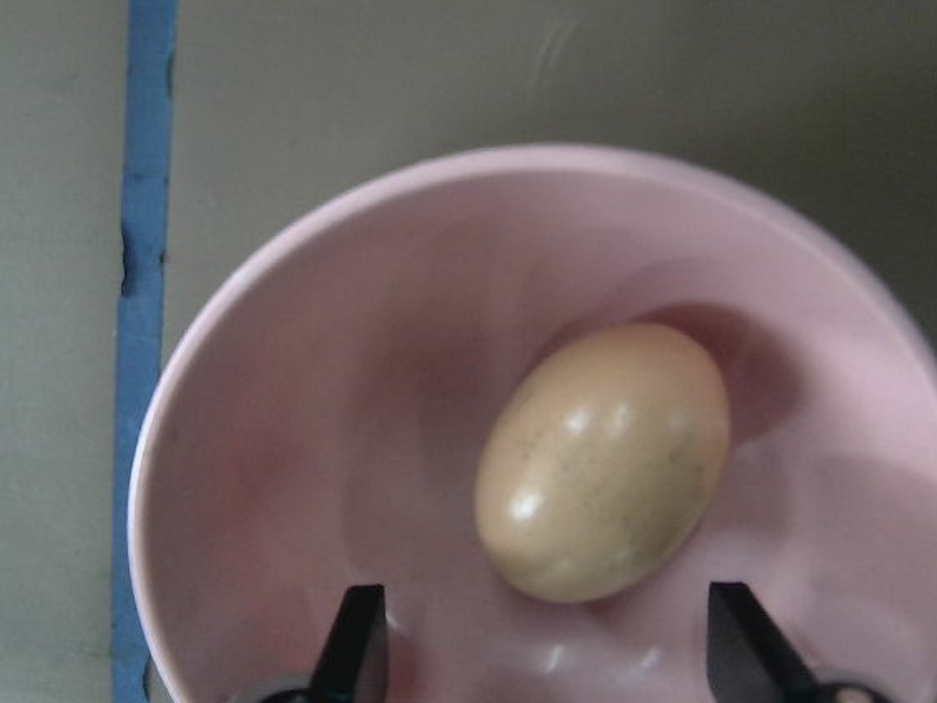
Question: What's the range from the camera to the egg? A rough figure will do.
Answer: 13 cm

